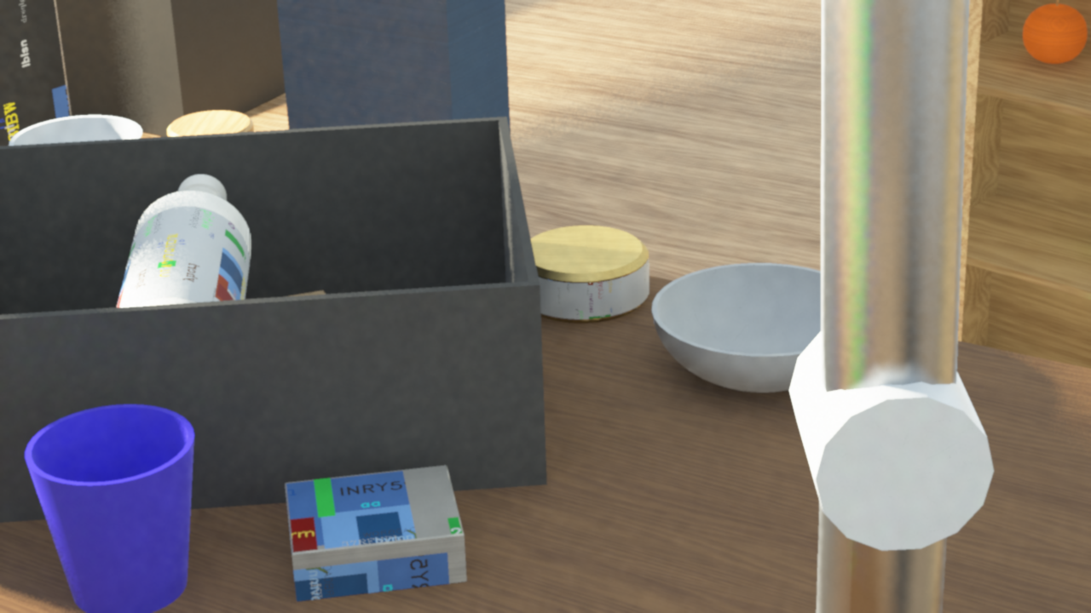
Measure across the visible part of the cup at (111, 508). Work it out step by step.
Real size ≈ 7.0 cm
Edge pixels: (43, 508), (190, 508)
Size in pixels = 190 - 43 = 147 px
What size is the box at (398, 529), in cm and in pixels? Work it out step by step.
Real size ≈ 8.5 cm
Edge pixels: (290, 542), (460, 523)
Size in pixels = √((460 - 290)² + (542 - 523)²) = 171 px
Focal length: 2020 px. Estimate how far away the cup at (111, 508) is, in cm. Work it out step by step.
Distance = focal length × real size / size in pixels = 2020 × 7.0 / 147 = 96.2 cm
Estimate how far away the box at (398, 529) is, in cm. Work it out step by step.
Distance = focal length × real size / size in pixels = 2020 × 8.5 / 171 = 100.4 cm
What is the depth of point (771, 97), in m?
3.726
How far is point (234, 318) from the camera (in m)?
1.046
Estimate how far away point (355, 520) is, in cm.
102.0
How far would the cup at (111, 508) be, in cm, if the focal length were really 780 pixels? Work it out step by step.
Distance = focal length × real size / size in pixels = 780 × 7.0 / 147 = 37.1 cm
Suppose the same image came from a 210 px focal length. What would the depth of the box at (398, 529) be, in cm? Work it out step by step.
Distance = focal length × real size / size in pixels = 210 × 8.5 / 171 = 10.4 cm
